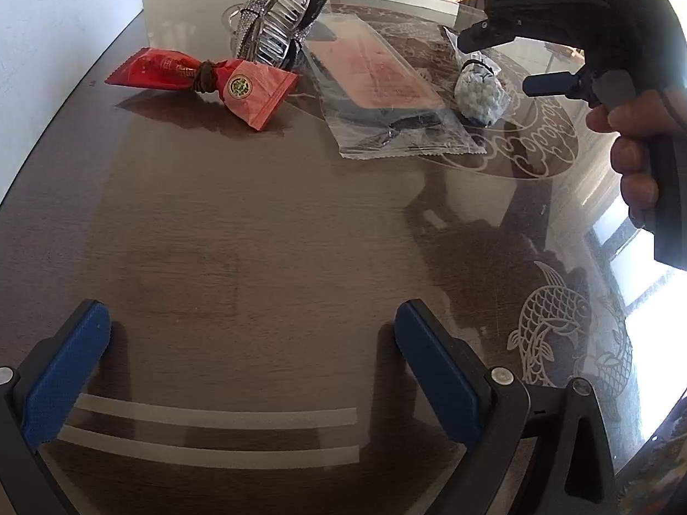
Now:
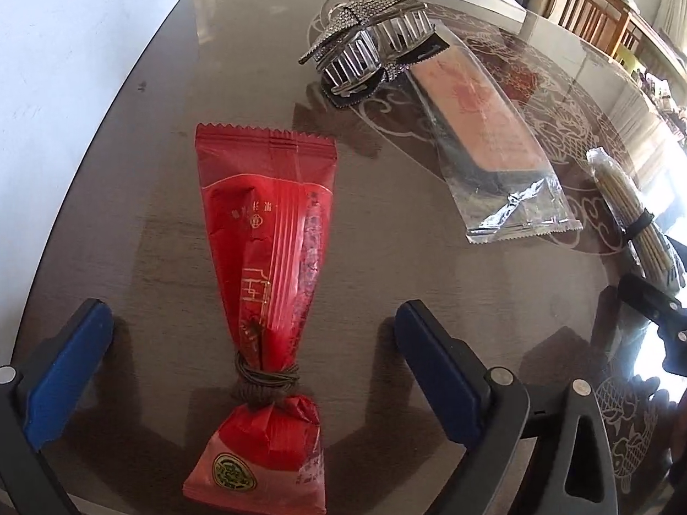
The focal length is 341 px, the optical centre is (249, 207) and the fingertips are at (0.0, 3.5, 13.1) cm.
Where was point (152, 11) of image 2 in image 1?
[104, 28]
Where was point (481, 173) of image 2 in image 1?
[361, 110]
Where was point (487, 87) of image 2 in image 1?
[384, 54]
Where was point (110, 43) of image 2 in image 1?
[64, 56]
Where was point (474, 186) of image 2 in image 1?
[353, 121]
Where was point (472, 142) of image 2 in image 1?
[356, 91]
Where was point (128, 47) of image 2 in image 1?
[83, 57]
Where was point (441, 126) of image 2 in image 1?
[328, 82]
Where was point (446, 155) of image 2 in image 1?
[328, 101]
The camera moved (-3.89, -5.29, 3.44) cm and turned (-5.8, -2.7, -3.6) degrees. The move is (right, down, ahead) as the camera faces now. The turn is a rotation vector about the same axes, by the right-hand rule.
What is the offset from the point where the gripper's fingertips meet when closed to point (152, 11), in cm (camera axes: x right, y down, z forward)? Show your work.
Same point in image 1: (104, 28)
Lens distortion: too large to triangulate
Depth by eye ≈ 22.7 cm
Right of the camera ≈ -7.6 cm
Down from the camera ≈ -15.3 cm
From the fingertips = (right, down, depth) − fingertips = (-7.6, -15.3, 22.7) − (0.0, 3.5, 13.1) = (-7.6, -18.8, 9.6) cm
If I closed now, would that point be between the fingertips? no
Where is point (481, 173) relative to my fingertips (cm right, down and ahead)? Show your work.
Same point in image 1: (361, 110)
Lens distortion: large, but it has little effect on this depth
Without the rotation = (361, 110) rotated by (5.8, 2.7, 3.6) degrees = (391, 78)
Shift in y = 78 − 173 = -95 px
Pixels from centre = 78 − 207 = -129 px
Depth = (focal length × move down − pixels from centre × move ahead) ÷ shift = (341 × (-5.29) − (-129) × 3.44) ÷ (-95) = (-1803.89 − (-443.76)) ÷ (-95) = -1360.13 ÷ (-95) = 14.3 cm
Right of the camera ≈ 11.8 cm
Down from the camera ≈ -1.7 cm
From the fingertips = (right, down, depth) − fingertips = (11.8, -1.7, 14.3) − (0.0, 3.5, 13.1) = (11.8, -5.2, 1.2) cm
If I closed now, would that point be between the fingertips? no
